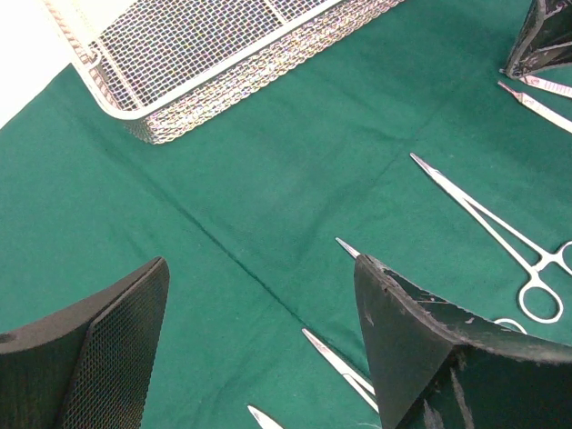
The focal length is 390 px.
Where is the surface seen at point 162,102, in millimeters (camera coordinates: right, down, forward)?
(-89, -81, 277)

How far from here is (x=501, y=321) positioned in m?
0.299

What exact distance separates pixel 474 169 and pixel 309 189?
136 mm

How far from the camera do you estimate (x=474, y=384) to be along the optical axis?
2.68 inches

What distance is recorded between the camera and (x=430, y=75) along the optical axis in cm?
35.4

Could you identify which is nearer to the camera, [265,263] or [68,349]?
[68,349]

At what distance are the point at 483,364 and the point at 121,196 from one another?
12.56 inches

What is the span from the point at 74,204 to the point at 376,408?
0.957 feet

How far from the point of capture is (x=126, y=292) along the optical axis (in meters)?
0.101

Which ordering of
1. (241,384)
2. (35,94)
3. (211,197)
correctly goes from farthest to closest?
(35,94), (211,197), (241,384)

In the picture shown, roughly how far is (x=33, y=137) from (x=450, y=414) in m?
0.394

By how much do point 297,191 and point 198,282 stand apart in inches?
4.31

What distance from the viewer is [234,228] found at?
0.321 metres

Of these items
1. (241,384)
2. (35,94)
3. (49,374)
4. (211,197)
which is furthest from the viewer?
(35,94)

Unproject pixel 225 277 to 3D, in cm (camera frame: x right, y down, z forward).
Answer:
(-4.8, 5.0, 31.1)

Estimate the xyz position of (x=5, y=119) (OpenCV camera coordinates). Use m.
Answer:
(-0.266, -0.090, 0.353)

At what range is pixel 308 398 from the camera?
0.941 feet

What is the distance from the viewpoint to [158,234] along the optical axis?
0.320m

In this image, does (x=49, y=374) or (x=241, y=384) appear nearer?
(x=49, y=374)

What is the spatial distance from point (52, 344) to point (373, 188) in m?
0.288

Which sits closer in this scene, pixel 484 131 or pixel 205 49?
pixel 484 131

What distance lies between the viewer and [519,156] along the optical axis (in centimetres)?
33.3

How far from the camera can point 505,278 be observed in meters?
0.307
